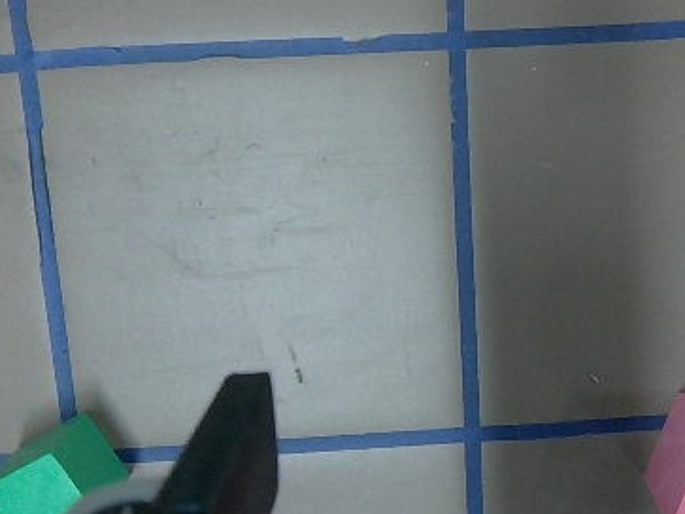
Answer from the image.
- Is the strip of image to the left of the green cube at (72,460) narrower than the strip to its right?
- yes
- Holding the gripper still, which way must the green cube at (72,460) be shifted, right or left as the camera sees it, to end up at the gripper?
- right
